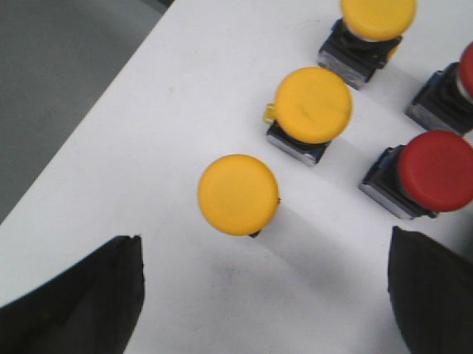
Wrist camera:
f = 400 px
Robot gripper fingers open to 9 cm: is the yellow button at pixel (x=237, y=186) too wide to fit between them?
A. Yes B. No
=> B.
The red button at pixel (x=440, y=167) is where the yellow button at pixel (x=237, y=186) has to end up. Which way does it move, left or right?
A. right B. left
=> A.
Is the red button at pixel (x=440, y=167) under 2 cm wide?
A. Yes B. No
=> B.
